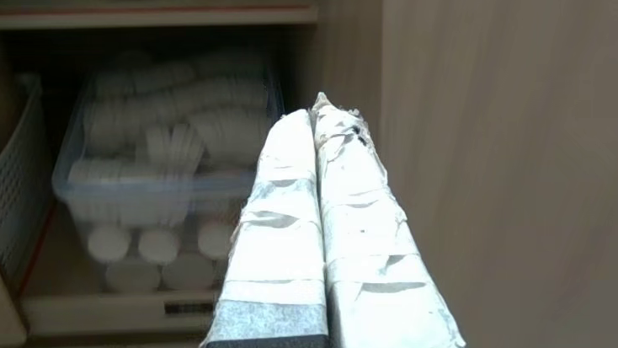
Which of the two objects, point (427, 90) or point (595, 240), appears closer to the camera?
point (595, 240)

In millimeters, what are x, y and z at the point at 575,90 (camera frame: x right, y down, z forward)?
(95, -30, 199)

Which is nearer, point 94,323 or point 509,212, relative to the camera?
point 509,212

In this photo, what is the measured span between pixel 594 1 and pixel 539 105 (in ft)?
0.153

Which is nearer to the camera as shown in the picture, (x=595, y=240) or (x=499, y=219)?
(x=595, y=240)

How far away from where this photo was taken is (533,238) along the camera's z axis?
23.4 cm

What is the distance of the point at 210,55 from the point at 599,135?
30.84 inches

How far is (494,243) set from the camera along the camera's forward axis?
0.868 feet

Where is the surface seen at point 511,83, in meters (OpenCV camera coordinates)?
(0.087, -0.039, 0.237)

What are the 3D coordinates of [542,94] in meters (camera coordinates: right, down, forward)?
(0.091, -0.031, 0.217)

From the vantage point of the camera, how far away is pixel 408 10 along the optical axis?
1.081 feet

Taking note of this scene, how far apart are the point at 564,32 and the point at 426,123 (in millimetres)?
127

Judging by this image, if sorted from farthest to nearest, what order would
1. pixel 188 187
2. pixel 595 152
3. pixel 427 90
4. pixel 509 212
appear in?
pixel 188 187
pixel 427 90
pixel 509 212
pixel 595 152

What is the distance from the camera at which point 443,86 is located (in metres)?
0.297

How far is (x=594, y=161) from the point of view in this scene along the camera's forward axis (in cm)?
19.4

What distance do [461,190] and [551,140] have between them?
8.0 centimetres

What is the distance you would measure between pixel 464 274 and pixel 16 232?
0.703 meters

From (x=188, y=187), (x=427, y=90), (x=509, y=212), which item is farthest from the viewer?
(x=188, y=187)

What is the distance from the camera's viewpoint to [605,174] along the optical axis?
0.189 meters

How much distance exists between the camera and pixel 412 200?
0.354 meters

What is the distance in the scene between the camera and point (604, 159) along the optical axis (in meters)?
0.188

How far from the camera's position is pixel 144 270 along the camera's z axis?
2.499 feet

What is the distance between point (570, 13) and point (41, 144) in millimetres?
865
